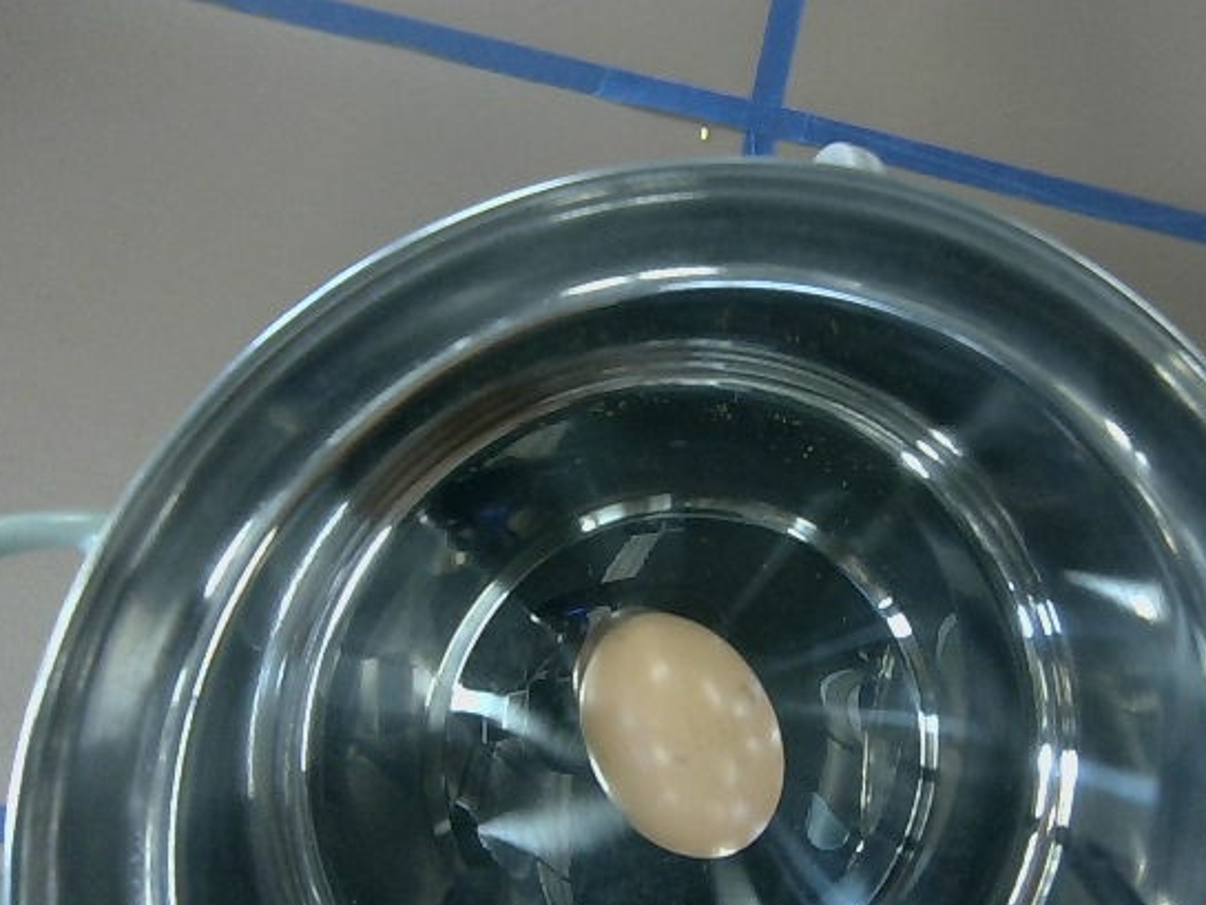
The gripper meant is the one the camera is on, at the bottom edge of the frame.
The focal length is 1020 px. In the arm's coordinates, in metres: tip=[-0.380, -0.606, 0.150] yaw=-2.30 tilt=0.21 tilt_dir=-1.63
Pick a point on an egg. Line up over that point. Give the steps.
Egg: pixel (680, 729)
Spot straight below the gripper: (702, 794)
Gap right in the picture: about -0.006 m
Gap up in the picture: about 0.015 m
Picture right, in the arm's axes = (cos(yaw), sin(yaw)) = (cos(-2.30), sin(-2.30)) = (-0.666, -0.746)
Picture up, in the arm's axes = (-sin(yaw), cos(yaw)) = (0.746, -0.666)
Move = gap right * picture right + gap up * picture up = -0.006 * (-0.666, -0.746) + 0.015 * (0.746, -0.666) = (0.015, -0.006) m
Goal = tip + move = (-0.380, -0.606) + (0.015, -0.006) = (-0.365, -0.612) m
Distance to move = sqrt(0.015^2 + (-0.006)^2) = 0.016 m
Lined up before moving (within 0.02 m)? 0.016 < 0.02, so yes
